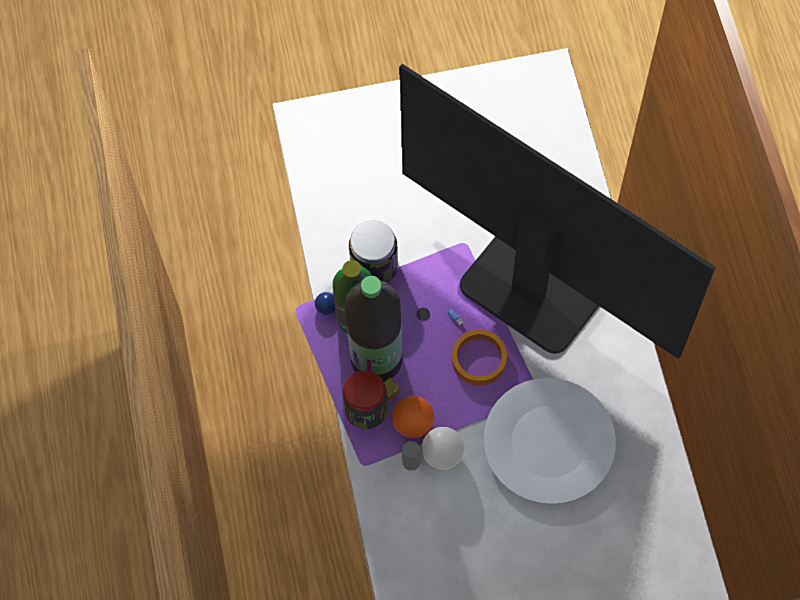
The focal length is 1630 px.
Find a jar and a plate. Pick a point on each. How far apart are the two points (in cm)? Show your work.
Jar: at (365, 400), depth ≈ 263.8 cm
Plate: at (549, 440), depth ≈ 270.8 cm
Difference across the image ≈ 31.2 cm
Depth difference = 270.8 − 263.8 = 7.0 cm
Total distance = √(difference across the image² + depth difference²) = √(31.2² + 7.0²) = 32.0 cm
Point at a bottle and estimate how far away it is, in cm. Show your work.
Position in the image: (374, 327)
Edge pixels: (347, 330), (400, 328)
Apparent size = √((400 − 347)² + (330 − 328)²) = 53 px
Physical size ≈ 8.4 cm
Depth = focal length × physical size ÷ apparent size = 1630 × 8.4 ÷ 53 = 258.3 cm
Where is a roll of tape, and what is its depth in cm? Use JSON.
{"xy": [479, 336], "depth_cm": 277.3}
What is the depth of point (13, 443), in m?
3.652
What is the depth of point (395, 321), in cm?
255.7
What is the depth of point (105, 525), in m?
3.574
